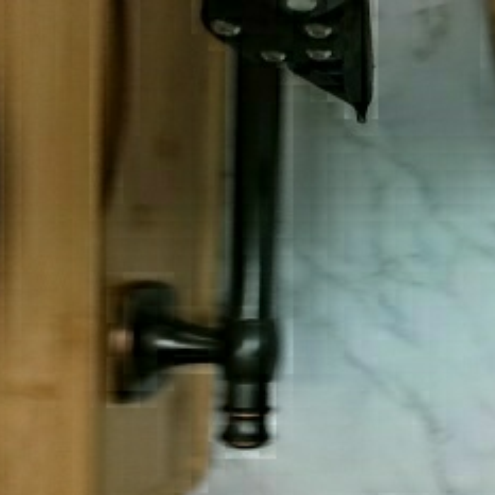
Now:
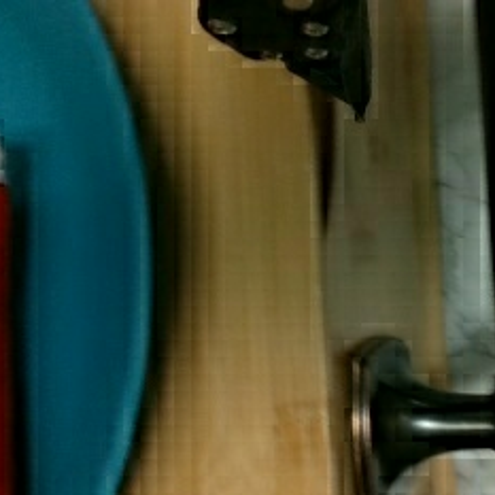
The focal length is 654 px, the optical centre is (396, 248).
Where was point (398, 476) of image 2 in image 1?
[146, 375]
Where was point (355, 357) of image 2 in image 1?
[127, 292]
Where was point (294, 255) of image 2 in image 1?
[85, 218]
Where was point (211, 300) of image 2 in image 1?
[23, 240]
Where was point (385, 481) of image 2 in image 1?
[135, 376]
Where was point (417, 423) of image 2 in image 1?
[163, 340]
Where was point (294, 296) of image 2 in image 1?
[82, 244]
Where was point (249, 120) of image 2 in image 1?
[66, 124]
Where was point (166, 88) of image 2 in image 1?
[10, 92]
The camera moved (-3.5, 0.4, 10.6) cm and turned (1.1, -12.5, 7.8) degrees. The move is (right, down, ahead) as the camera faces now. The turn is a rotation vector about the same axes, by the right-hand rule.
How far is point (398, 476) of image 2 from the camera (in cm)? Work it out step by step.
In image 1: (146, 375)
Lens distortion: small
Corrected for the turn = (146, 375) rotated by (-1.1, 12.5, -7.8) degrees = (317, 403)
Disparity in x = 317 − 398 = -81 px
Pixels from centre = 317 − 396 = -79 px
Depth = (focal length × move right − pixels from centre × move ahead) / disparity = (654 × (-3.5) − (-79) × 10.6) / (-81) = (-2289 − (-837.4)) / (-81) = -1451.6 / (-81) = 17.9 cm
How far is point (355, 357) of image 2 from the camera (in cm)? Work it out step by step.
In image 1: (127, 292)
Lens distortion: small
Corrected for the turn = (127, 292) rotated by (-1.1, 12.5, -7.8) degrees = (290, 326)
Disparity in x = 290 − 355 = -65 px
Pixels from centre = 290 − 396 = -106 px
Depth = (focal length × move right − pixels from centre × move ahead) / disparity = (654 × (-3.5) − (-106) × 10.6) / (-65) = (-2289 − (-1123.6)) / (-65) = -1165.4 / (-65) = 17.9 cm
